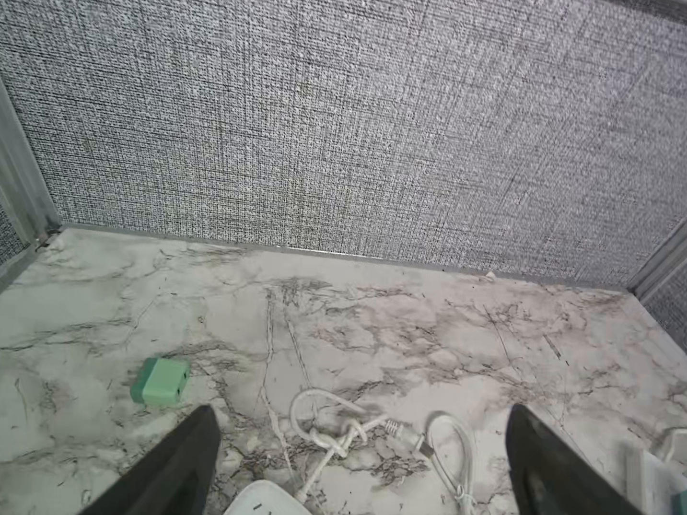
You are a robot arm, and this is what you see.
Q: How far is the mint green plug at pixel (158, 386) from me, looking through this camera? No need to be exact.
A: 34 centimeters
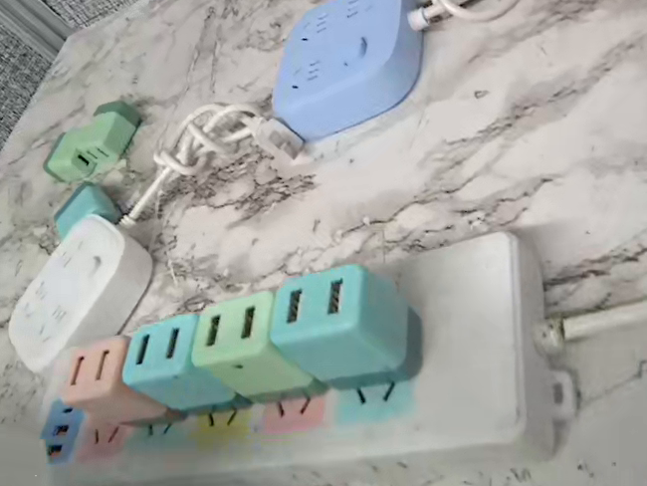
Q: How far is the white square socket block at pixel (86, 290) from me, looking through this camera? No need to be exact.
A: 45 centimeters
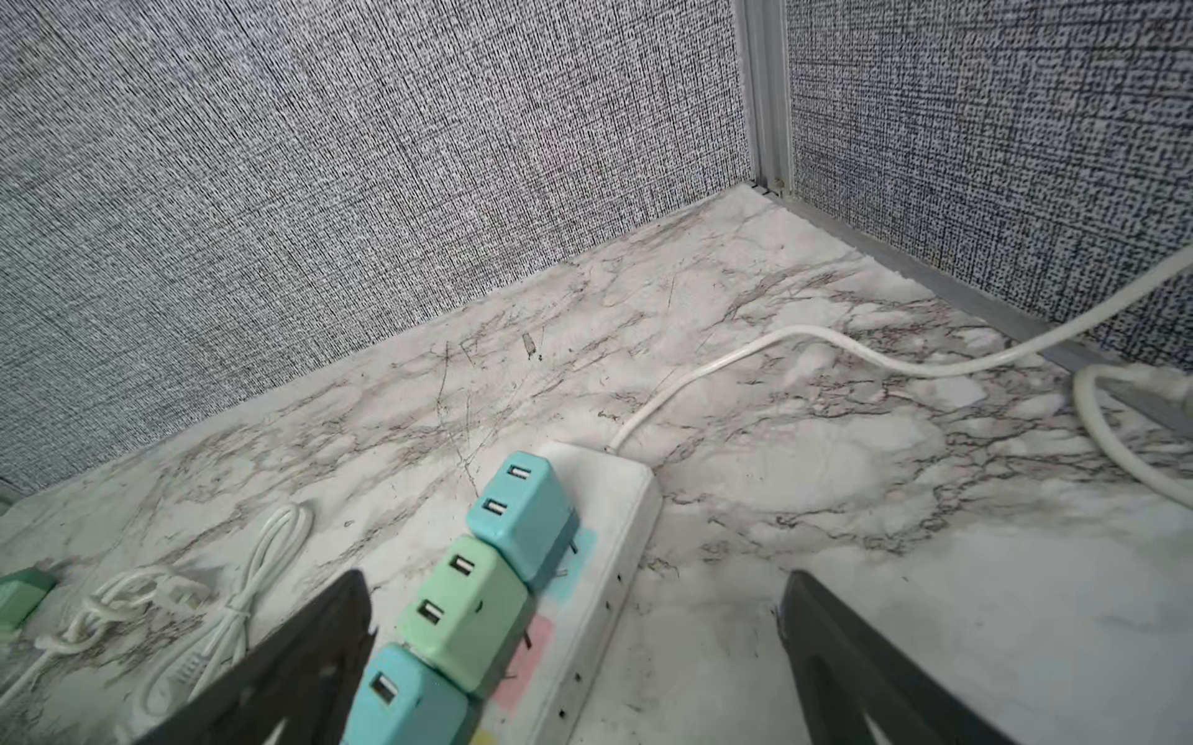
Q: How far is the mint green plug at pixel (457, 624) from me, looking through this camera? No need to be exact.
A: 15 centimeters
